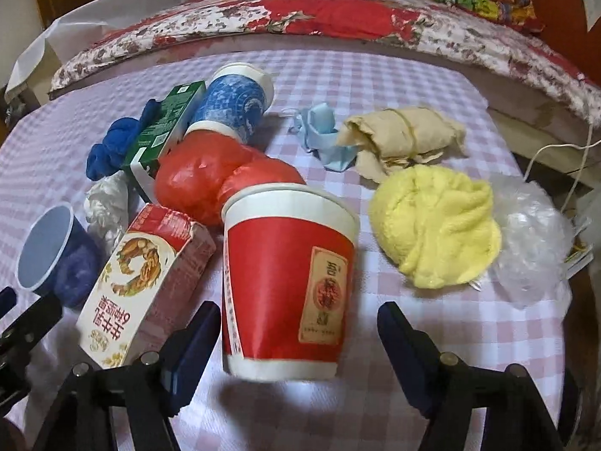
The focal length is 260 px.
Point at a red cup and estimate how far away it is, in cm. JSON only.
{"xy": [289, 278], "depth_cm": 9.7}
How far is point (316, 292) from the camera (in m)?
0.100
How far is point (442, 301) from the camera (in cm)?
14.3
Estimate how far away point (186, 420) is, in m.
0.115
